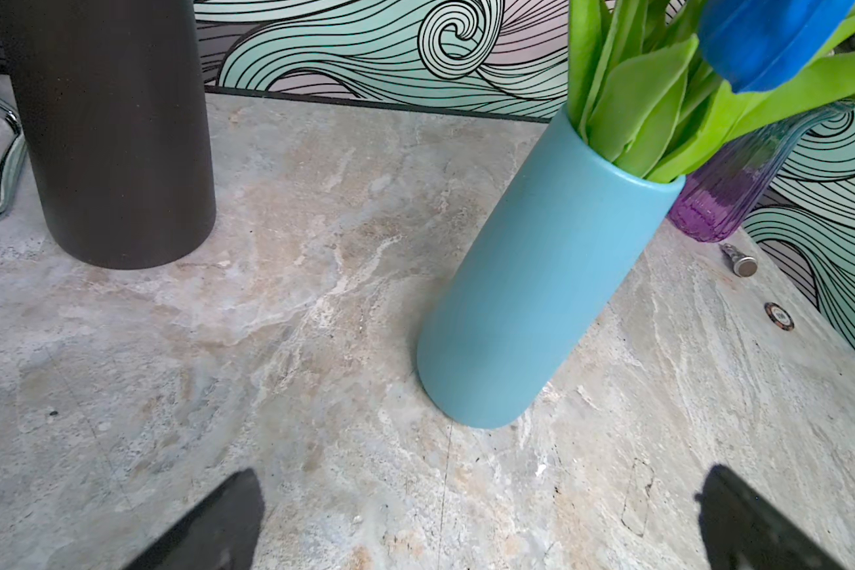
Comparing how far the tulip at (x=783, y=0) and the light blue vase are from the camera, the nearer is the tulip.
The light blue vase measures 8.2 centimetres across.
